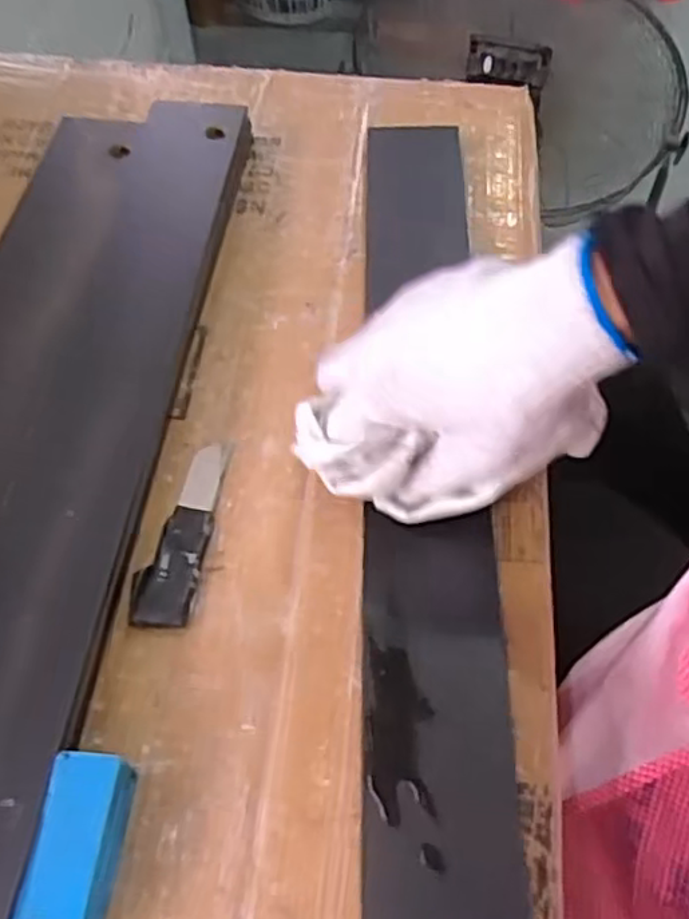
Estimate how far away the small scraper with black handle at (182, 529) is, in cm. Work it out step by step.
Edge pixels: (204, 447), (152, 628)
Physical size: about 9.0 cm
Apparent size = sqrt((204 - 152)^2 + (628 - 447)^2) = 188 px
Focal length: about 820 px
Distance = focal length * physical size / apparent size = 820 * 9.0 / 188 = 39.3 cm
